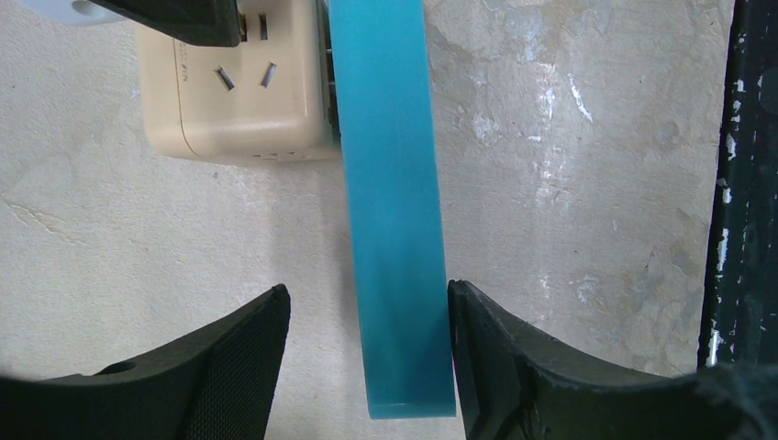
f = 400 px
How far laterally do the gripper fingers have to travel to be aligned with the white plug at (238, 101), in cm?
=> left by 4.0 centimeters
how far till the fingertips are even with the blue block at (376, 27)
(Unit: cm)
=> 4.7 centimeters
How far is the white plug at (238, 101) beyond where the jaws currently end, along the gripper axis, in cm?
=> 2.7 centimeters
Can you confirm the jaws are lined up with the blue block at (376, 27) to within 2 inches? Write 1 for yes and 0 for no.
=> 0
